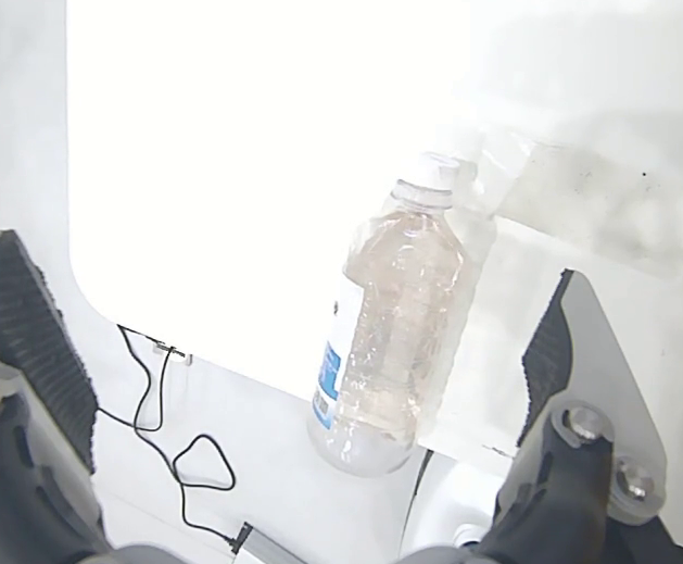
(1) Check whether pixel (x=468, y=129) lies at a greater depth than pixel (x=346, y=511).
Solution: no
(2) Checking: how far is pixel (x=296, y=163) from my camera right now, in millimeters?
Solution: 315 mm
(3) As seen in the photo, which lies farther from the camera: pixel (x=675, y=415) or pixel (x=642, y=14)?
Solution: pixel (x=675, y=415)
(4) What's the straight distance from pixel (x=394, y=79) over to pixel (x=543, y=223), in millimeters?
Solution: 110 mm
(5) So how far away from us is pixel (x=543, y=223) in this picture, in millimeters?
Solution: 283 mm
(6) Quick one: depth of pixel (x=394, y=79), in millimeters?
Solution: 280 mm
